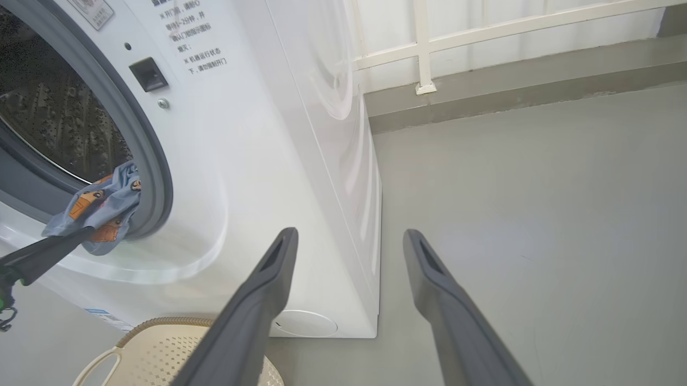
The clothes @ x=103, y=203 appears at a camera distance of 11.7 in.
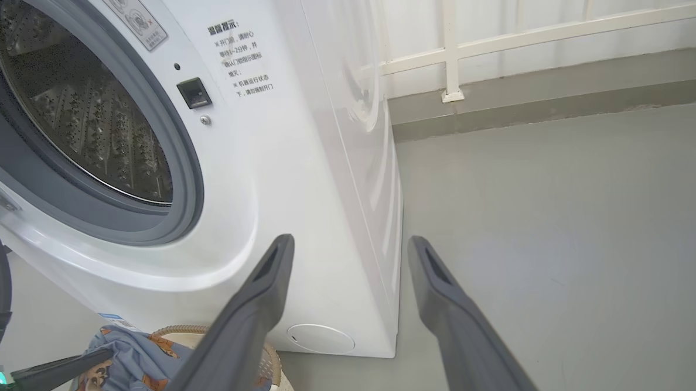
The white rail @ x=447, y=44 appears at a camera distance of 30.0 in.
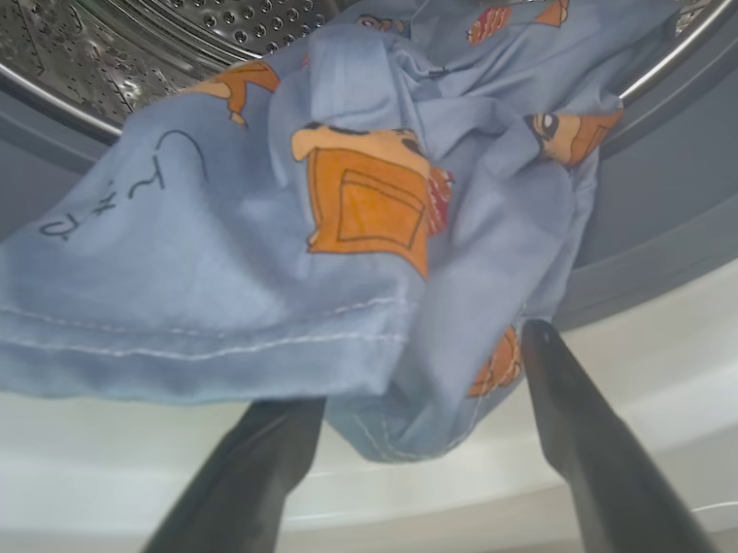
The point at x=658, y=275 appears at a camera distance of 4.9 in.
